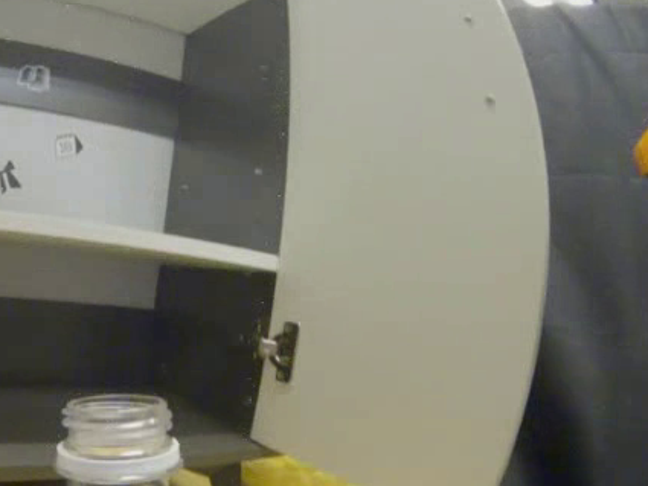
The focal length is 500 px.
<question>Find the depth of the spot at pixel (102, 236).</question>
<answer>about 13.4 inches</answer>
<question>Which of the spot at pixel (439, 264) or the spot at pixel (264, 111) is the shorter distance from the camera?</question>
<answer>the spot at pixel (439, 264)</answer>
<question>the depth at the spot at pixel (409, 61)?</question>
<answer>about 16.1 inches</answer>
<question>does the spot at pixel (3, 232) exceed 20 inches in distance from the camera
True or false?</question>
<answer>false</answer>
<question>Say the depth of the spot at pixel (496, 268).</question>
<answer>about 12.9 inches</answer>
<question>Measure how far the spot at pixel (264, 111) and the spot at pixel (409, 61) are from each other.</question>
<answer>about 8.2 inches</answer>
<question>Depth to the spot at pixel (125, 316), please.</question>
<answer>about 24.2 inches</answer>
